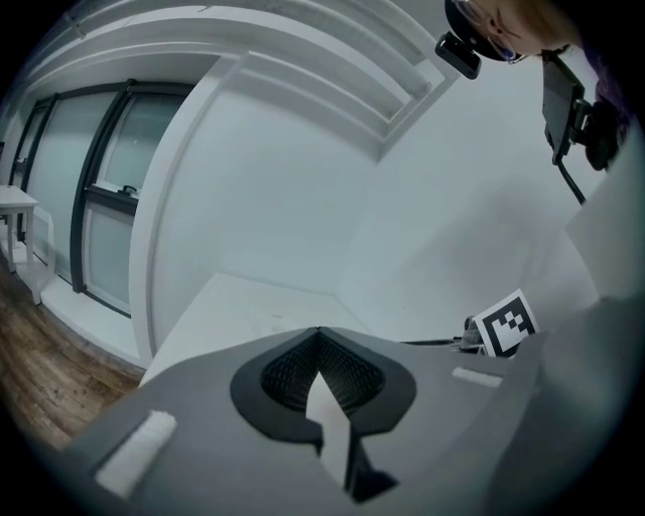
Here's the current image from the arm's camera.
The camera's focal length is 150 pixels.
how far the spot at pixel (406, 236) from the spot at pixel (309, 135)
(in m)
~0.655 m
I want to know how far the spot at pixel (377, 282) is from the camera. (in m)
The camera is 0.610 m from the spot at pixel (377, 282).
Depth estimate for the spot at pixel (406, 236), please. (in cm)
54.0 cm.
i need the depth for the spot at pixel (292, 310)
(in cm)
53.6 cm, roughly.
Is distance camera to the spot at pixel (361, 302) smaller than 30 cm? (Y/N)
N
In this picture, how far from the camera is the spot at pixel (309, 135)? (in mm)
Looks like 634 mm.
